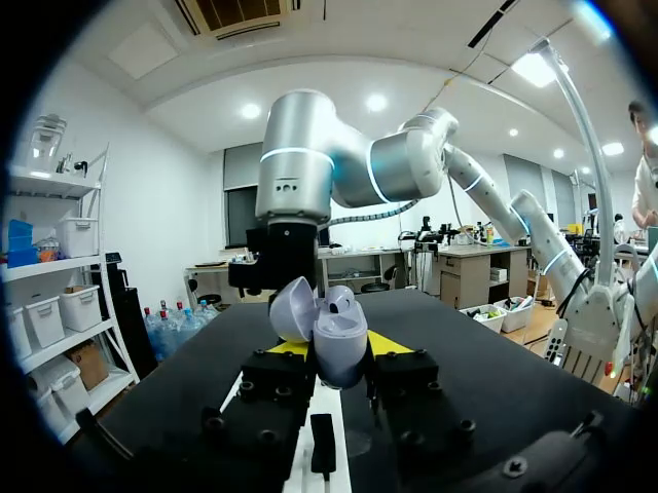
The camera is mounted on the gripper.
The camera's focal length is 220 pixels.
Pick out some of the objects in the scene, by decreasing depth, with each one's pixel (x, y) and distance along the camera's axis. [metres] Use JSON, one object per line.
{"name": "grey desk", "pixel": [355, 269], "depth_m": 2.830}
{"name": "grey desk", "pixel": [462, 271], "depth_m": 1.611}
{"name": "large plastic water bottle", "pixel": [204, 312], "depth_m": 1.540}
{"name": "large plastic water bottle", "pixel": [178, 315], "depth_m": 1.387}
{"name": "large plastic water bottle", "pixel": [190, 325], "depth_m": 1.314}
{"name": "white plastic storage bin", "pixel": [495, 324], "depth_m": 1.308}
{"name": "white plastic storage bin", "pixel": [513, 320], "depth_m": 1.260}
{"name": "large plastic water bottle", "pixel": [169, 331], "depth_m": 1.212}

